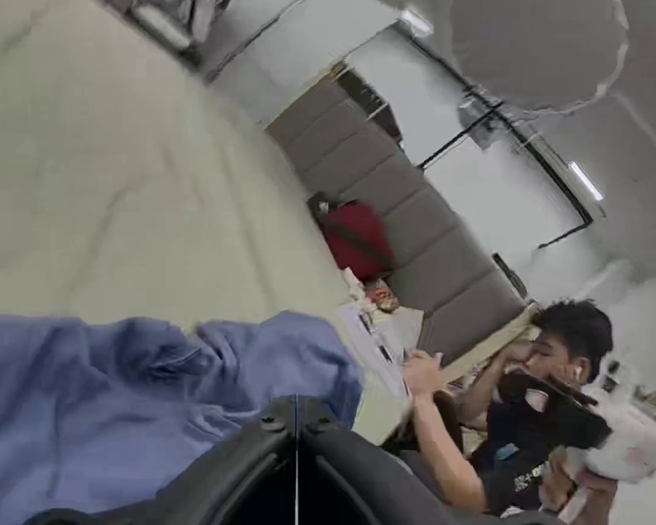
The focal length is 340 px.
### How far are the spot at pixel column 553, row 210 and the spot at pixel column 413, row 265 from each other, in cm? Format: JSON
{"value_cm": 632.7}

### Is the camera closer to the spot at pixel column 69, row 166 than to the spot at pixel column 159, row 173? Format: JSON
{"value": true}

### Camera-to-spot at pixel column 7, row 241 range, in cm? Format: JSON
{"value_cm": 15.6}

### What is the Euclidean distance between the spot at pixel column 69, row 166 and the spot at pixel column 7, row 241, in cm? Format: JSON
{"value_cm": 12.3}

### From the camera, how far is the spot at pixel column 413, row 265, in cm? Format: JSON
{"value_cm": 99.6}

